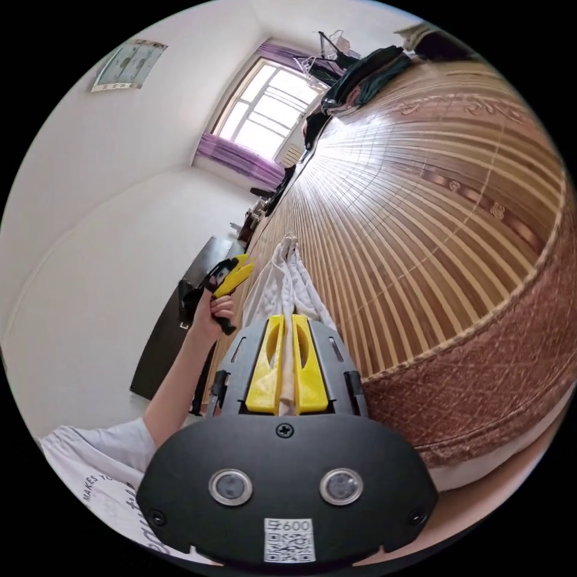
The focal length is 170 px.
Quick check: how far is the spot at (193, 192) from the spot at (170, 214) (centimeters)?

Close to 112 cm.

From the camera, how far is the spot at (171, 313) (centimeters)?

Roughly 171 cm from the viewpoint.

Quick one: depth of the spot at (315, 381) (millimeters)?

Roughly 66 mm.

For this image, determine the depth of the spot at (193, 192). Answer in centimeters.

It's 318 cm away.

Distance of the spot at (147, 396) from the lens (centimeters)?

It's roughly 114 cm from the lens.

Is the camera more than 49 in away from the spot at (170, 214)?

yes

